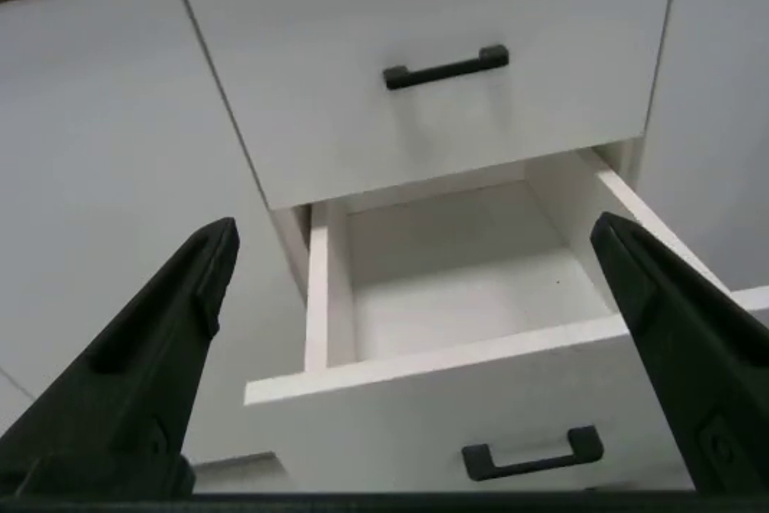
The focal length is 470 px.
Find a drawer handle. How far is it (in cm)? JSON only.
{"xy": [401, 79], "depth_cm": 37.4}
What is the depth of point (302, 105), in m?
0.40
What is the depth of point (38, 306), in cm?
50.7
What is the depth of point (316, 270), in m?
0.43
